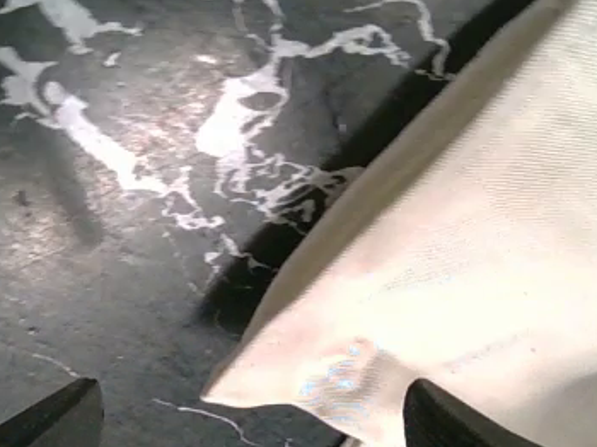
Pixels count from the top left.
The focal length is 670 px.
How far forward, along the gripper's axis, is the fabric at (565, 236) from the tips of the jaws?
1.4 in
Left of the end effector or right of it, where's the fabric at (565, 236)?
right
